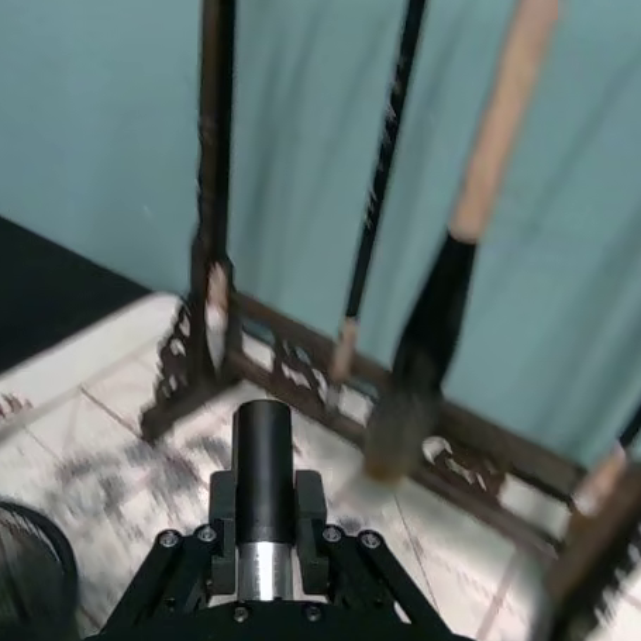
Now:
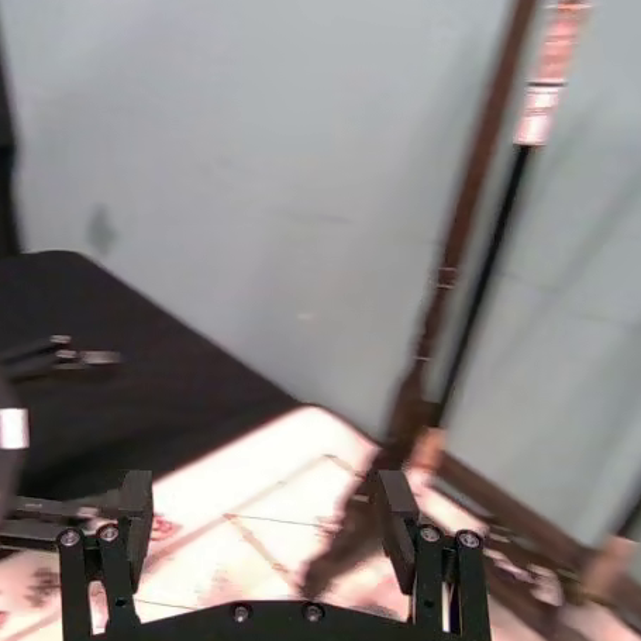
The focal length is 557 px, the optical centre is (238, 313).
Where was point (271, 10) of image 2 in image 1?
out of view
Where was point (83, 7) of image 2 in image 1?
out of view
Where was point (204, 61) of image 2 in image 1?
out of view
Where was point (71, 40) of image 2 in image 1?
out of view
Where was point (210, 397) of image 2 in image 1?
[64, 296]
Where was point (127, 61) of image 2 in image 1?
out of view
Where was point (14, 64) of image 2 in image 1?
out of view
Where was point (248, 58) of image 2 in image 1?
out of view
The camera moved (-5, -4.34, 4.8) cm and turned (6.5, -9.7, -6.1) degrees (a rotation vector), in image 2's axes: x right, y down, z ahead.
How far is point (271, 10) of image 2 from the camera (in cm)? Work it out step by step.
Same point in image 1: out of view, so can't triangulate
Depth ~ 46.1 cm
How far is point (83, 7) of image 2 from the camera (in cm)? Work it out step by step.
Same point in image 1: out of view, so can't triangulate
Depth ~ 71.4 cm
